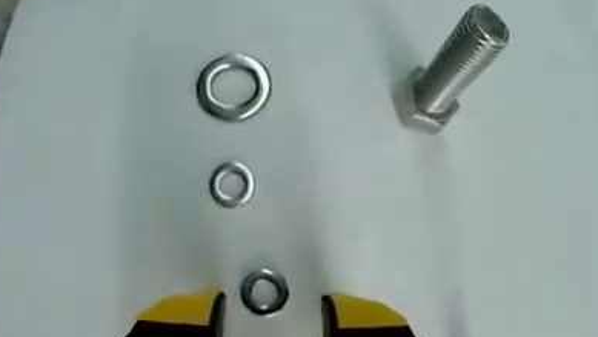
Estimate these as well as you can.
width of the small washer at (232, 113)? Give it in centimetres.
approx. 3.4cm
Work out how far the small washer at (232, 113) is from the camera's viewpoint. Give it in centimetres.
approx. 14.6cm
